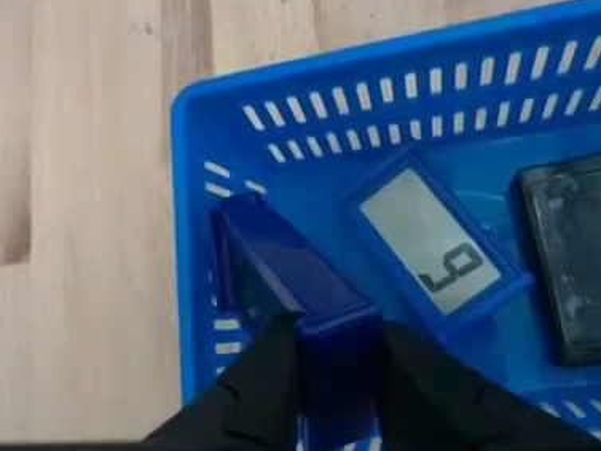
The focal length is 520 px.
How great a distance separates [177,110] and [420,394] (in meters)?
0.11

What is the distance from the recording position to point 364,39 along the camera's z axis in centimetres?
20.3

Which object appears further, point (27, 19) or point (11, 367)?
point (27, 19)

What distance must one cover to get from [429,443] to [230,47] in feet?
0.62

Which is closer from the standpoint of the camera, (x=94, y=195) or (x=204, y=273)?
(x=204, y=273)

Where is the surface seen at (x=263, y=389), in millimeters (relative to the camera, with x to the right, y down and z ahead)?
(-5, 23, 70)

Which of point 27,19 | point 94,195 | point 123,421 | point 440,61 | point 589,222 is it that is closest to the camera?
point 440,61

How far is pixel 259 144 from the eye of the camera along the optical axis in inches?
6.97

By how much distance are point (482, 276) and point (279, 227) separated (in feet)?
0.25

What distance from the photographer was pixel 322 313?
9.6 centimetres

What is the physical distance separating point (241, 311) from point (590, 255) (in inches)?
4.30

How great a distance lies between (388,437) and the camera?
0.09 metres

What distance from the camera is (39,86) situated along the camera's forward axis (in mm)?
242

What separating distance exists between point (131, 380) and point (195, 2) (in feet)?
0.54

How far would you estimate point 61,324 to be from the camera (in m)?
0.22

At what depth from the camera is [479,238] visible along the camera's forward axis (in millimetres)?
168

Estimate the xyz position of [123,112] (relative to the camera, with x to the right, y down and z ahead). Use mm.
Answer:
(-79, -50, 227)

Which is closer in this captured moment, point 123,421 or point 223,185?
point 223,185

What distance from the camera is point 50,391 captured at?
0.694 ft

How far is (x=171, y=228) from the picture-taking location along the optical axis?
0.21 m

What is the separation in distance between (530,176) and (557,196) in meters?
0.01

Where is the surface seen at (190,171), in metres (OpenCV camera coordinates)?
(-0.032, -0.016, 0.150)

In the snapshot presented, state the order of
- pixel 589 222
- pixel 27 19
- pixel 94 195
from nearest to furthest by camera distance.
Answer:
pixel 589 222 → pixel 94 195 → pixel 27 19
